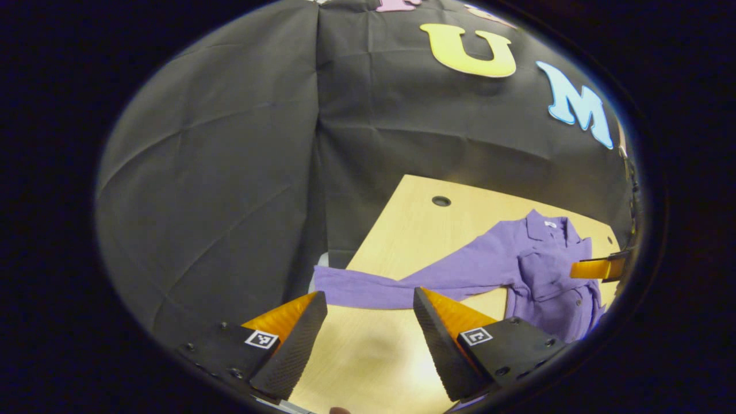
Query: Compute the depth of the surface at (257, 191) in camera coordinates. Measure in cm.
Result: 57.2 cm.
Query: closest to cam between the surface at (442, 301) and the surface at (241, 241)?
Result: The surface at (442, 301).
Query: At what distance from the camera does the surface at (453, 128) appear (cm)?
Result: 54.7 cm.
Query: Distance of the surface at (332, 180) from the lens (cm)?
Result: 90.0 cm.
Query: Work out how far the surface at (258, 291) is from the camera's viewpoint. Measure in cm.
Result: 56.9 cm.
Query: How far back from the lens is the surface at (234, 156) (cm)?
Result: 46.1 cm.
